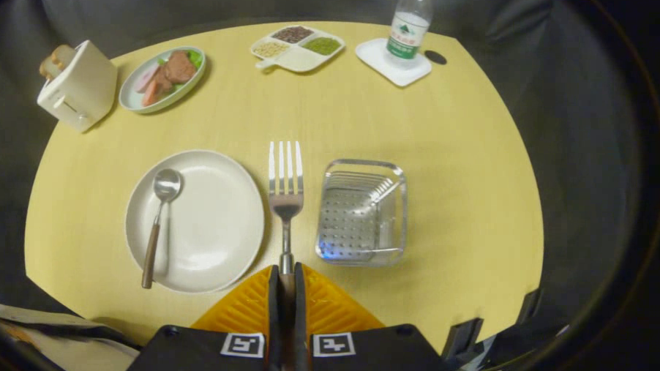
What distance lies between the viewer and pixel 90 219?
272 millimetres

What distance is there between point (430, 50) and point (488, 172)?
1.129 feet

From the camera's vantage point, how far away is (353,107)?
36.2 centimetres

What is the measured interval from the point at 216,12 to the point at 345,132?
568 mm

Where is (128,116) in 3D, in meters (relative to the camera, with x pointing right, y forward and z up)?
(-0.413, 0.349, 0.167)

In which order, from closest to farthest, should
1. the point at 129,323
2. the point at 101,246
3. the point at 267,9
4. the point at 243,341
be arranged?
the point at 243,341 → the point at 129,323 → the point at 101,246 → the point at 267,9

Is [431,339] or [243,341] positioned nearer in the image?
[243,341]

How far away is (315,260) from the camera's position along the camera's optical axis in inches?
11.03

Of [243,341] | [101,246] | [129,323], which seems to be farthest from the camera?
[101,246]

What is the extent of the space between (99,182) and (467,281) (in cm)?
65.0

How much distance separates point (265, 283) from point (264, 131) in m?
0.28

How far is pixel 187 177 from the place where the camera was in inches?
11.73

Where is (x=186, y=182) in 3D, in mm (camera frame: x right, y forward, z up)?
(-202, 296, 4)

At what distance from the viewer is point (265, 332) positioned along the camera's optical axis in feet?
0.23

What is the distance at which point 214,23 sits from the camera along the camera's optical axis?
0.47 m

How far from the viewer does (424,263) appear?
283 millimetres

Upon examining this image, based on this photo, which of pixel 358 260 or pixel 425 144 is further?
pixel 425 144

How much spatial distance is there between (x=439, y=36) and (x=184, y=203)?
715mm

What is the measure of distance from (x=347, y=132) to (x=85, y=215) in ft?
1.69

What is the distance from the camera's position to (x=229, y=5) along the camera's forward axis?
1.387ft

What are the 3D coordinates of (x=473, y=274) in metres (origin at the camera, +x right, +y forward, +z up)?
(0.213, 0.277, -0.144)

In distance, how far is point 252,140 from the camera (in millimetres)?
335

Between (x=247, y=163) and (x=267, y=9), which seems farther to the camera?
(x=267, y=9)
